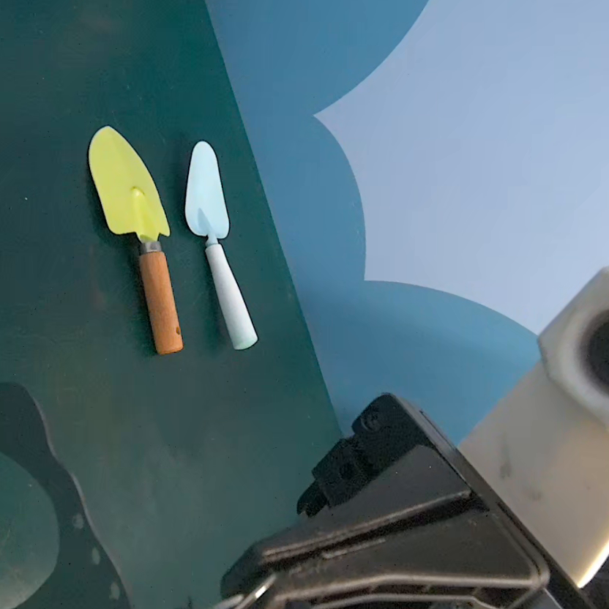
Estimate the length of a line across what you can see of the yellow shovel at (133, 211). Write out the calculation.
Real size ~ 18.6 cm
Edge pixels: (104, 126), (181, 348)
Apparent size = sqrt((181 - 104)**2 + (348 - 126)**2) = 235 px
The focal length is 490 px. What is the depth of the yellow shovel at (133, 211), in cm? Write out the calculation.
Distance from the camera = focal length * real size / apparent size = 490 * 18.6 / 235 = 38.8 cm
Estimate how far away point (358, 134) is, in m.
0.61
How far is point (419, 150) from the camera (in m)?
0.59
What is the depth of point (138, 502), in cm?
36.9
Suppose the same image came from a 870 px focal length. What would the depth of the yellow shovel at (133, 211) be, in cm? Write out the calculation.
Distance from the camera = focal length * real size / apparent size = 870 * 18.6 / 235 = 68.9 cm
